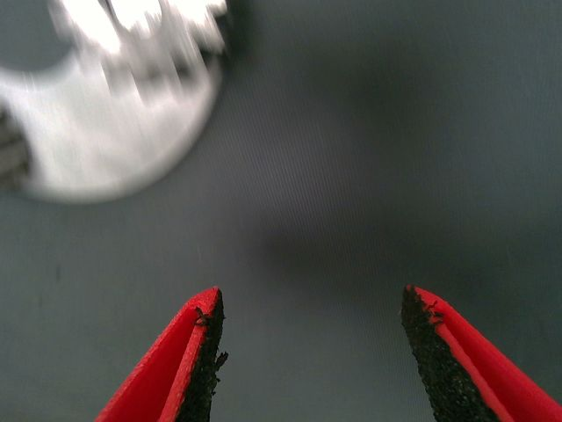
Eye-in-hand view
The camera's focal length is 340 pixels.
[request] Who's closer to the camera, the spot at pixel [324, 29] or the spot at pixel [164, 188]?
[reply] The spot at pixel [324, 29]
[request] How far into the scene is the spot at pixel [502, 371], counting from the camera (cm)?
[reply] 6.3 cm
[request] Is the separation between the spot at pixel [537, 197] and the camera under 20 cm? Write 1 for yes and 0 for no.
[reply] 1
[request] Tell me the distance between the camera and the spot at pixel [38, 399]. Use cm.
[reply] 21.5 cm
